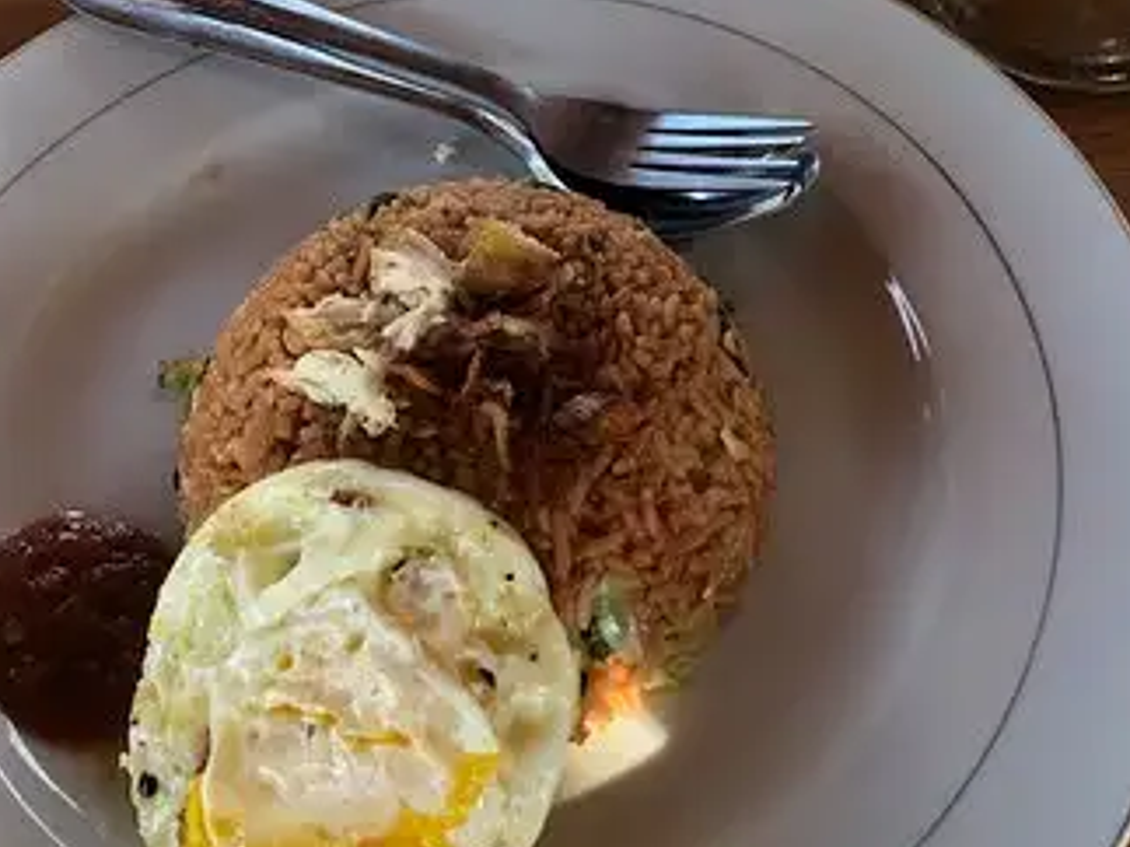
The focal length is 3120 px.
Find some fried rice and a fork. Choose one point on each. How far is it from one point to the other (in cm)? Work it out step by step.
Fried rice: at (509, 393), depth ≈ 63.7 cm
Fork: at (439, 75), depth ≈ 71.2 cm
Difference in the image plane ≈ 7.2 cm
Depth difference = 71.2 - 63.7 = 7.5 cm
Straight-line distance = sqrt(difference in the image plane^2 + depth difference^2) = sqrt(7.2^2 + 7.5^2) = 10.4 cm
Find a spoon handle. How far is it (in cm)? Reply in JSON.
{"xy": [285, 54], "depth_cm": 71.3}
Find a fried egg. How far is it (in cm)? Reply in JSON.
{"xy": [351, 715], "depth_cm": 57.6}
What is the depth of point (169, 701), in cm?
59.1
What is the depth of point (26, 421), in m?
0.677
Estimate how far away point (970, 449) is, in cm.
65.7
